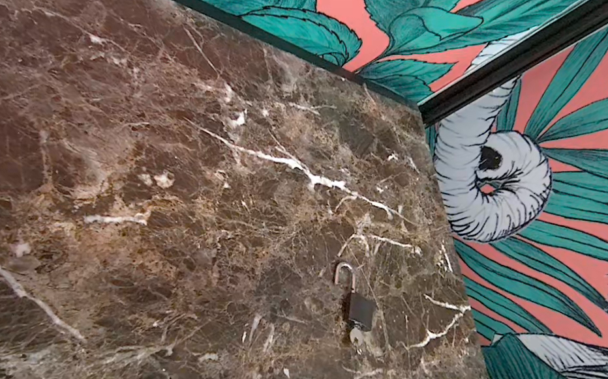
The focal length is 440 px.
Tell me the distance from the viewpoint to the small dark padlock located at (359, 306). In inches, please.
Close to 17.3 inches.
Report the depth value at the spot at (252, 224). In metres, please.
Approximately 0.391 metres.
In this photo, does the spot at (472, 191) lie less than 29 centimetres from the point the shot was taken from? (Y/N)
N.
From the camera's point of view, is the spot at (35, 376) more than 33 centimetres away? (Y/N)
N.
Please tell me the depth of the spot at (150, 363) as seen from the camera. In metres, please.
Looks like 0.287 metres.
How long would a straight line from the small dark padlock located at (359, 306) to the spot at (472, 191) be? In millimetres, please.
Roughly 366 millimetres.
